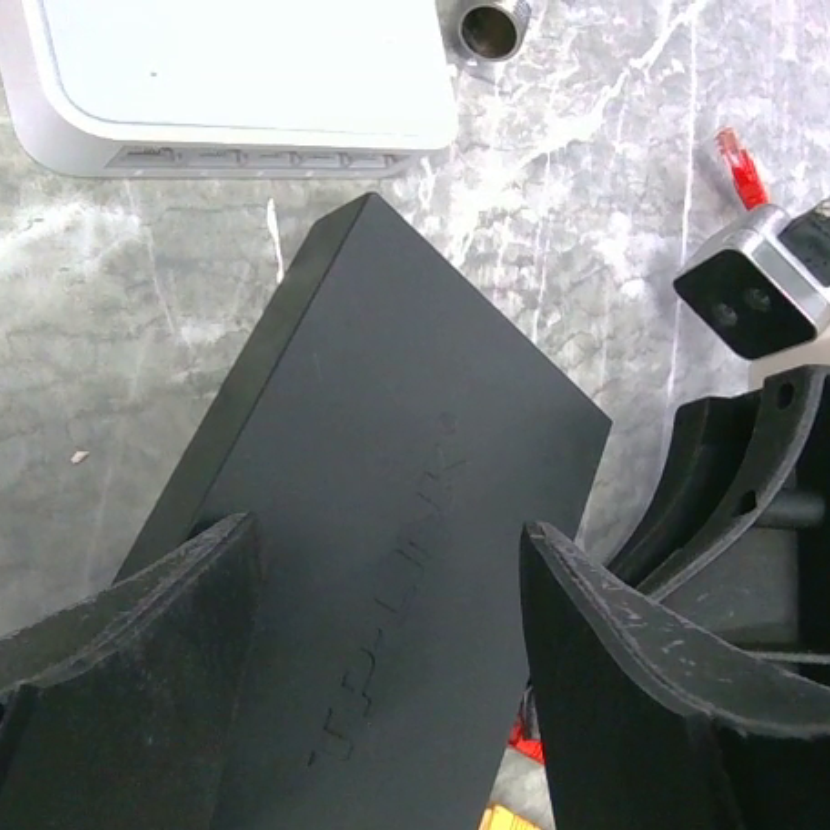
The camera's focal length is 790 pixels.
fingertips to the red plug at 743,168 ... 24.9 cm.
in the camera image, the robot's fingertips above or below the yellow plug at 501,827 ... Above.
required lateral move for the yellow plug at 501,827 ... Right.
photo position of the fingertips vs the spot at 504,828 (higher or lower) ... Higher.
